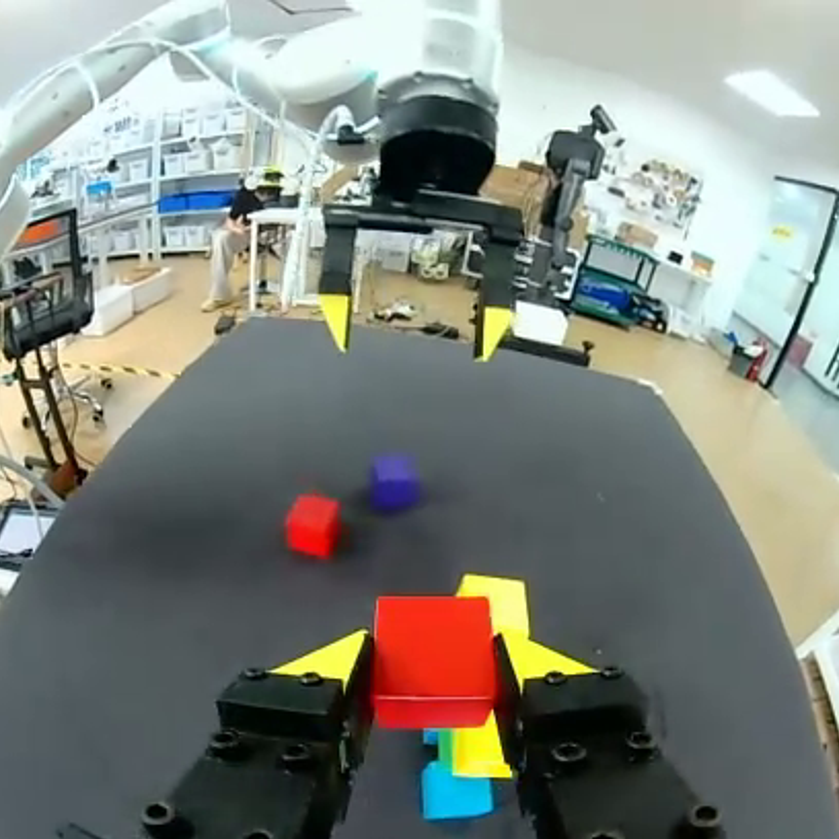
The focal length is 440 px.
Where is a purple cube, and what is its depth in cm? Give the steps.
Location: (397, 488)
Opposite edges: (393, 455), (397, 508)
Apparent size = √((397 - 393)² + (508 - 455)²) = 53 px
Physical size ≈ 4.4 cm
Distance = focal length · physical size / apparent size = 440 · 4.4 / 53 = 36.5 cm
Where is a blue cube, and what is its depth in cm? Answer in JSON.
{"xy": [451, 796], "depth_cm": 16.8}
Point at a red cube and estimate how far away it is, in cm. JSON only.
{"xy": [432, 642], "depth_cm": 10.3}
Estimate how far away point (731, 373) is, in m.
3.50
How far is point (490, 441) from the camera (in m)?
0.46
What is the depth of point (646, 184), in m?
3.25
